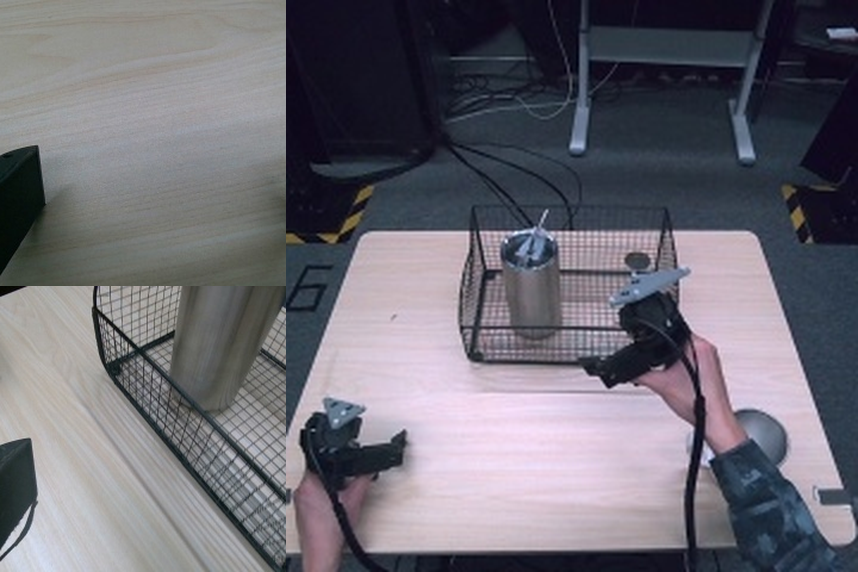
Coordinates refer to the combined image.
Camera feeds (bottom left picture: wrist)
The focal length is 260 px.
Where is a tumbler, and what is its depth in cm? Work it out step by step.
Location: (218, 340)
Endpoints: (174, 338), (257, 351)
Apparent size = √((257 − 174)² + (351 − 338)²) = 84 px
Real size ≈ 7.9 cm
Depth = focal length × real size / apparent size = 260 × 7.9 / 84 = 24.5 cm
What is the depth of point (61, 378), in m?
0.35
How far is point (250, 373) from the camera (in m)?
0.35
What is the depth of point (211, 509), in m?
0.26
